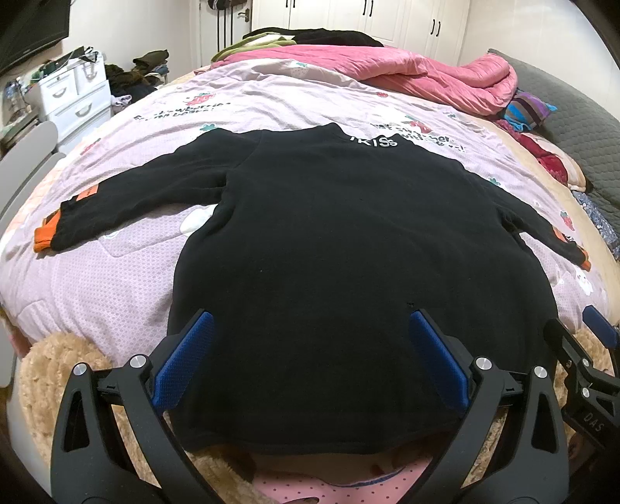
The depth of the point at (204, 92) exceeds that of the point at (448, 215) by 27 centimeters.
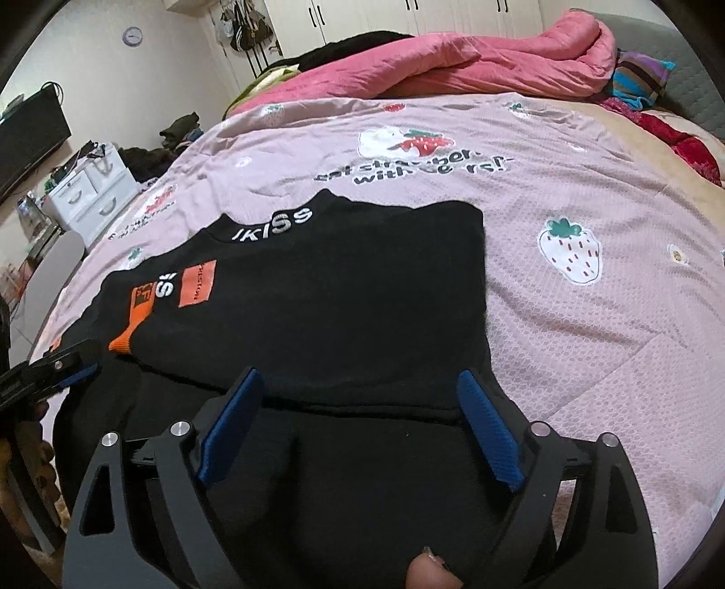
The depth of the point at (403, 96) exceeds that of the point at (287, 104) by 11 centimeters.
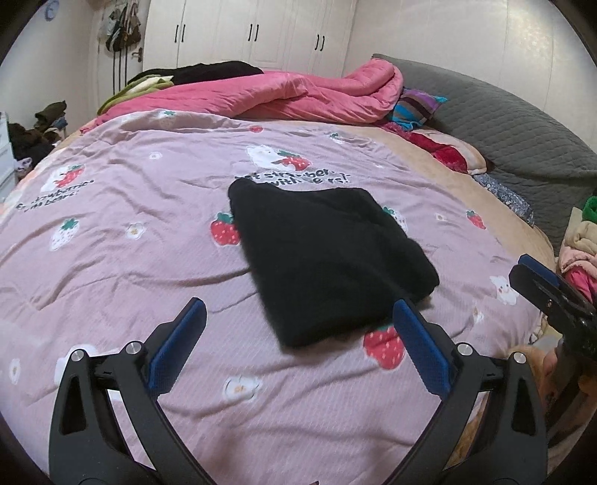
The depth of the point at (272, 66) exceeds that of the point at (216, 48) by 37 centimeters.
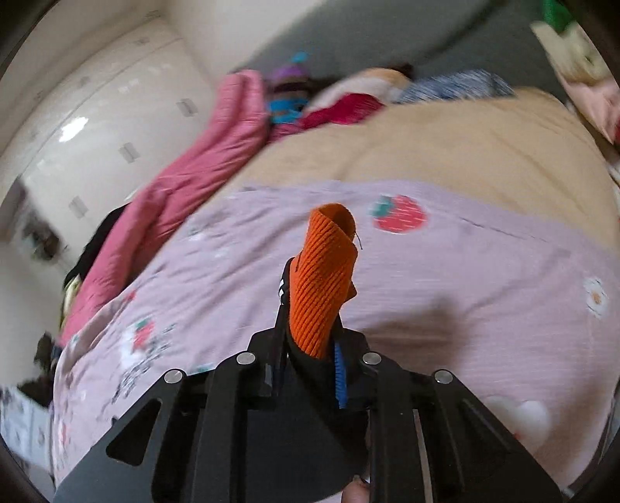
The depth of the point at (210, 362) exceeds that of the point at (437, 375) by 17 centimeters.
